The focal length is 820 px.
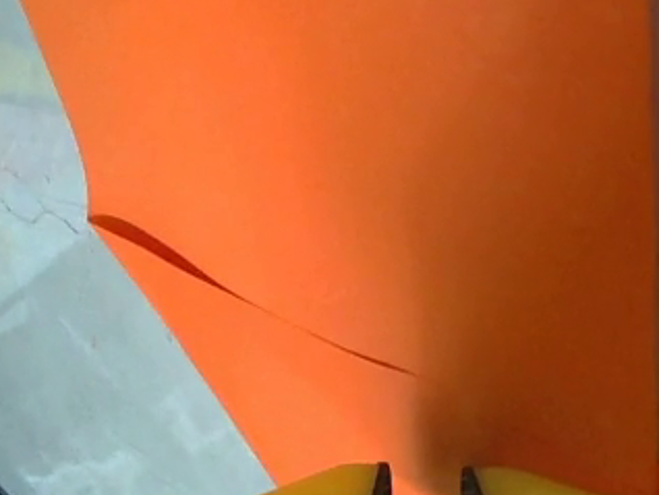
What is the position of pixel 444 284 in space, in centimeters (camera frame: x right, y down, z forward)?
(1.1, 0.4, 8.0)

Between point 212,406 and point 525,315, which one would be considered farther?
point 212,406

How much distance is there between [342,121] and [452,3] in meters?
0.020

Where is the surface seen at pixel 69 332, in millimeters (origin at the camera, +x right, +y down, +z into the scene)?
(-54, 18, 179)

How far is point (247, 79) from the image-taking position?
0.089 metres

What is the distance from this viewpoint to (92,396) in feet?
0.611

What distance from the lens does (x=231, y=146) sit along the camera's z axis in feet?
0.320

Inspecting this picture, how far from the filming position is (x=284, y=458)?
12.6 centimetres

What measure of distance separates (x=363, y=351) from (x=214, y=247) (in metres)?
0.028

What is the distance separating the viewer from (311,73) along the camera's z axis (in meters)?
0.081

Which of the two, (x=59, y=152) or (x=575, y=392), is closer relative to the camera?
(x=575, y=392)

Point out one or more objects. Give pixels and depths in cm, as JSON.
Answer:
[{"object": "orange paper", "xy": [386, 9], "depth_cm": 6.9}]

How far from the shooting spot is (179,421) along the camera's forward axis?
15.5 centimetres

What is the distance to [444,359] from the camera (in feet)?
0.280

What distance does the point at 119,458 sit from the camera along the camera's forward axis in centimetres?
19.3

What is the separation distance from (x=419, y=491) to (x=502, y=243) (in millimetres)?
43

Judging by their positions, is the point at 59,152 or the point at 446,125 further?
the point at 59,152

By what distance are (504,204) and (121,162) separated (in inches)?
2.79
